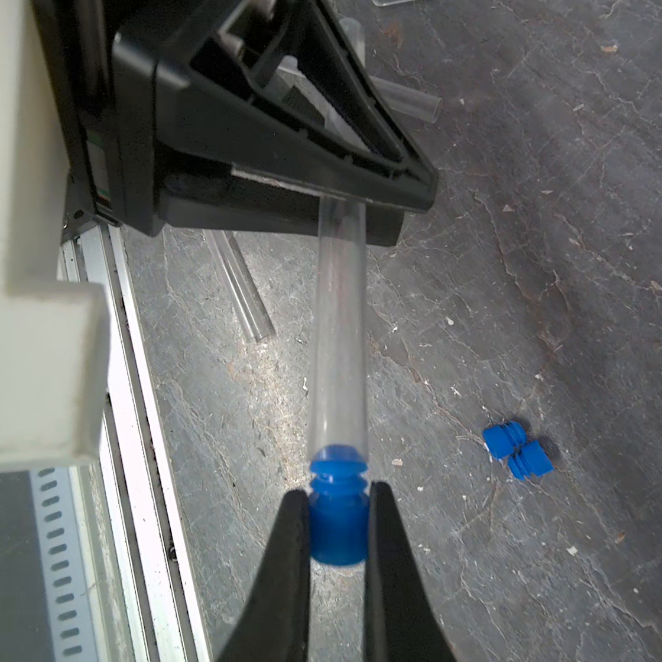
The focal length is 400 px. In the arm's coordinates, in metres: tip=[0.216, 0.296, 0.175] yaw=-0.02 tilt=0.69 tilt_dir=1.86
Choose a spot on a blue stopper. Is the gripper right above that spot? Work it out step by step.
Blue stopper: pixel (338, 528)
Going straight down, the gripper lands at: (329, 522)
Offset right in the image ≈ 0.004 m
Offset up in the image ≈ 0.001 m
Image right, in the arm's axes = (cos(yaw), sin(yaw)) = (cos(-0.02), sin(-0.02)) = (1.000, -0.020)
Image up, in the arm's axes = (-sin(yaw), cos(yaw)) = (0.020, 1.000)
Move = offset right × image right + offset up × image up = 0.004 × (1.000, -0.020) + 0.001 × (0.020, 1.000) = (0.004, 0.001) m
Goal = tip + move = (0.216, 0.296) + (0.004, 0.001) = (0.220, 0.297) m
Distance to move = √(0.004² + 0.001²) = 0.004 m
Lined up (within 0.02 m)? 0.004 < 0.02, so yes
